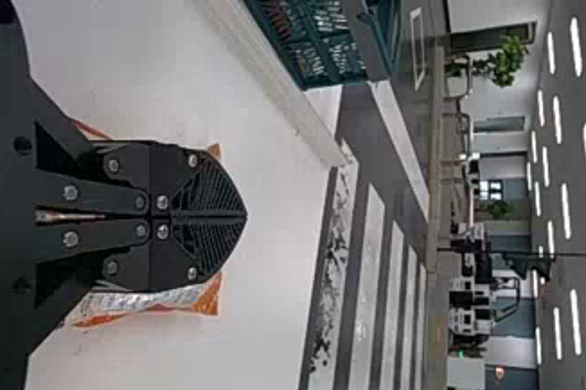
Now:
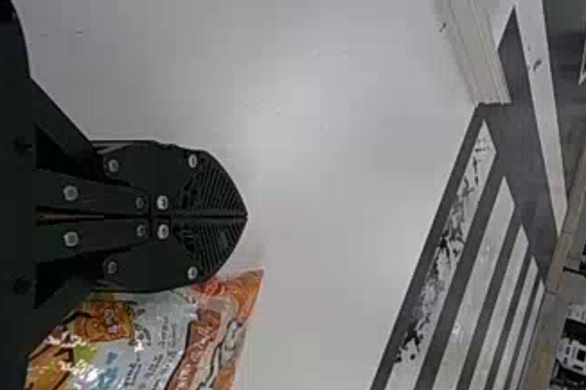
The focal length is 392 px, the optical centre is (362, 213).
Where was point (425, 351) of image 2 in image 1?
[334, 355]
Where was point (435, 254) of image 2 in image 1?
[325, 265]
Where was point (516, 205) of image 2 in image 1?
[386, 205]
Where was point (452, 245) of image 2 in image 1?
[338, 254]
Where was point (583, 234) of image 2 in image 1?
[446, 216]
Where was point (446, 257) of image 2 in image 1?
[335, 266]
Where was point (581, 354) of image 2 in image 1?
[467, 319]
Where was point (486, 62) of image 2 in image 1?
[329, 145]
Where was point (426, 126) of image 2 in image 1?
[299, 197]
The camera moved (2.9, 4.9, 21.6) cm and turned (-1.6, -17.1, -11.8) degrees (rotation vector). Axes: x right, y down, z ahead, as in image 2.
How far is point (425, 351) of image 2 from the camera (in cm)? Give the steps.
In image 1: (334, 355)
Lens distortion: small
Without the rotation = (334, 355) rotated by (1.6, 17.1, 11.8) degrees = (424, 348)
Disparity in y = 348 − 351 = -3 px, too small to triangulate
Depth by eye ≈ 248.1 cm
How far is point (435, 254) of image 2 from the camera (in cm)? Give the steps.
In image 1: (325, 265)
Lens distortion: small
Without the rotation = (325, 265) rotated by (1.6, 17.1, 11.8) degrees = (433, 258)
Disparity in y = 258 − 254 = 4 px, too small to triangulate
Depth by eye ≈ 235.1 cm
